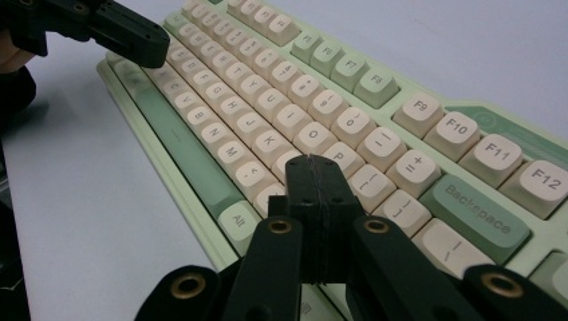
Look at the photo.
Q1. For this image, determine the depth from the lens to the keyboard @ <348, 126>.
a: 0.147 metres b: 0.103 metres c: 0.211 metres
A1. a

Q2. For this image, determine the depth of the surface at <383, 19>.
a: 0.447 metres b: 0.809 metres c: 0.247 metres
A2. c

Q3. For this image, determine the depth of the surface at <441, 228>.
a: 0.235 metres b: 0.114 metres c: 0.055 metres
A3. b

